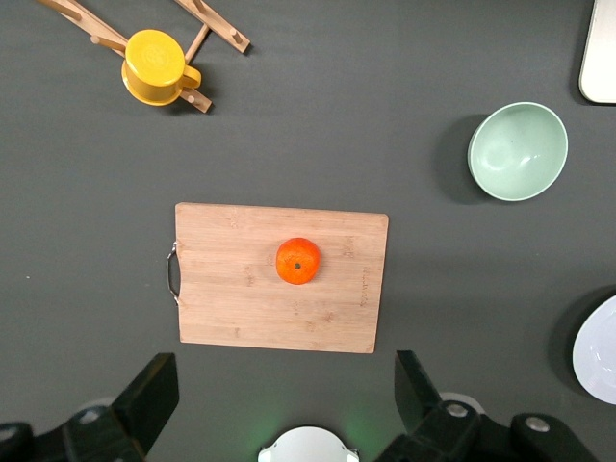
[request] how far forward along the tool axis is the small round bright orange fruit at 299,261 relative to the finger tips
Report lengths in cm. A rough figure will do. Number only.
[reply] 37
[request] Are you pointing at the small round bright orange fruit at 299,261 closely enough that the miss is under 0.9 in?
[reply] Yes.
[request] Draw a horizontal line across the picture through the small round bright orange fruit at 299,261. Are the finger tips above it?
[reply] No.
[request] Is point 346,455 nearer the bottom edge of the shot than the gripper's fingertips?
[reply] Yes.
